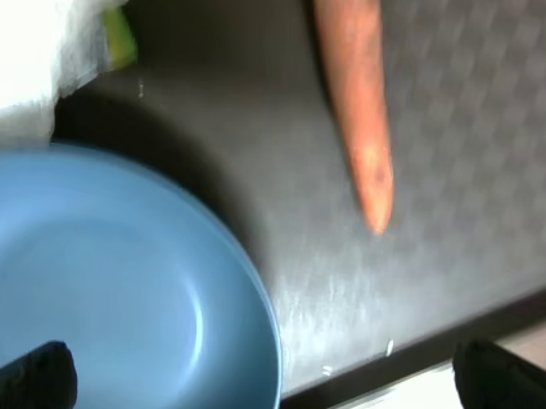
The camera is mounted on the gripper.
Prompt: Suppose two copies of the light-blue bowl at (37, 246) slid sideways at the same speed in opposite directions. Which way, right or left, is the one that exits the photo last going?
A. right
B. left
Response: A

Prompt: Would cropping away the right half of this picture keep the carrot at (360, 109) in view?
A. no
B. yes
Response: A

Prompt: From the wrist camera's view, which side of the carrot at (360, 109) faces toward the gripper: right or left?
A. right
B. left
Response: B

